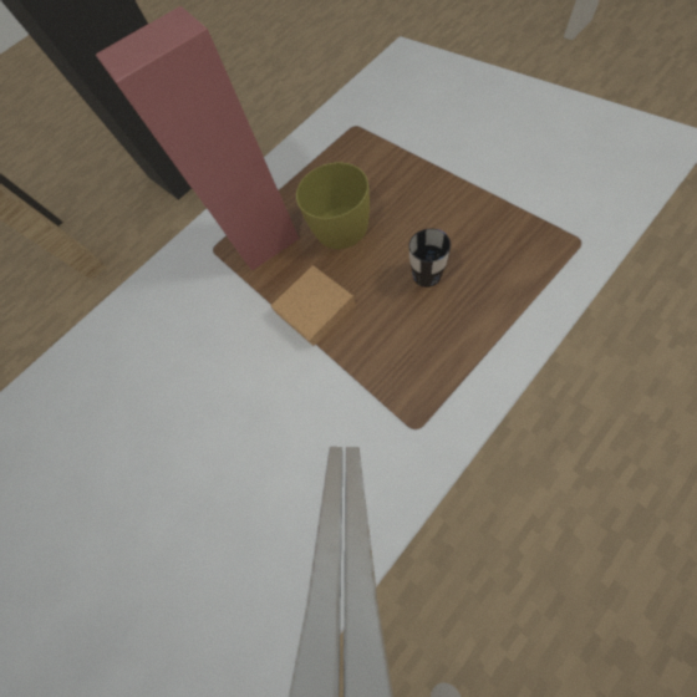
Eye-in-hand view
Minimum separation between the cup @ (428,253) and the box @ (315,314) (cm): 8.1 cm
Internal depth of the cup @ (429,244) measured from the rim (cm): 5.4 cm
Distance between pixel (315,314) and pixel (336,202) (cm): 19.5 cm
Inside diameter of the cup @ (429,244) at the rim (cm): 4.5 cm
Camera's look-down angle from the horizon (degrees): 66°
